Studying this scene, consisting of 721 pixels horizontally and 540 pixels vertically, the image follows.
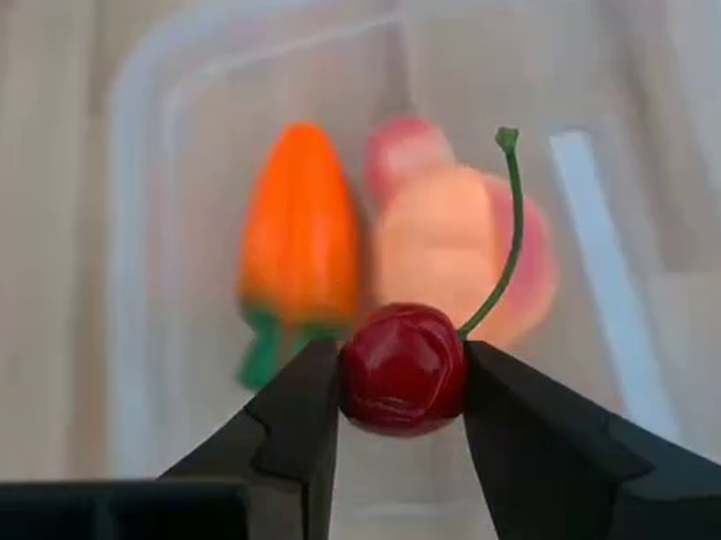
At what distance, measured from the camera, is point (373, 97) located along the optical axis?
0.215 meters

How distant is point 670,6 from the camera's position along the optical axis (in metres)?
0.202

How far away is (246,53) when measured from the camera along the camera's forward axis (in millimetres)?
233

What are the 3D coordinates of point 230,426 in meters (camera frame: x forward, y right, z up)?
(0.070, -0.016, -0.019)

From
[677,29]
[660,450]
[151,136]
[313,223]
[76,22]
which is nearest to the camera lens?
[660,450]

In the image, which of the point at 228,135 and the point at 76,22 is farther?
the point at 76,22

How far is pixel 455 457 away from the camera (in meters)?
0.179

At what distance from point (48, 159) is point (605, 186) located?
0.729 ft

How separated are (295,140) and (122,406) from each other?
0.378 feet

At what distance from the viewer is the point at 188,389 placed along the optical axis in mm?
202

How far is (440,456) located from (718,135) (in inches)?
5.38

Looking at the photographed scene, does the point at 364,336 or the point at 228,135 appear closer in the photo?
the point at 364,336

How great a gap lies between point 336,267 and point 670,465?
0.377ft

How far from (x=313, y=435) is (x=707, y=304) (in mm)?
155

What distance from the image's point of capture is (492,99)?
20.6cm

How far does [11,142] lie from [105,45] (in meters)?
0.061

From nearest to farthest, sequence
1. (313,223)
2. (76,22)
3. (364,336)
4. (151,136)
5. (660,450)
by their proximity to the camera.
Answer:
(660,450) < (364,336) < (313,223) < (151,136) < (76,22)

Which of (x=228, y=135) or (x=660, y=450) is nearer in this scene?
(x=660, y=450)

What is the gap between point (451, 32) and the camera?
8.51 inches

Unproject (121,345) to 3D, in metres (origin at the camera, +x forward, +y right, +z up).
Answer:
(0.211, -0.090, -0.028)

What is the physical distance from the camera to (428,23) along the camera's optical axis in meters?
0.219

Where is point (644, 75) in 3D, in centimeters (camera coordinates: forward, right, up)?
(19.8, 9.6, 6.7)

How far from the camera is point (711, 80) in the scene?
0.635 ft
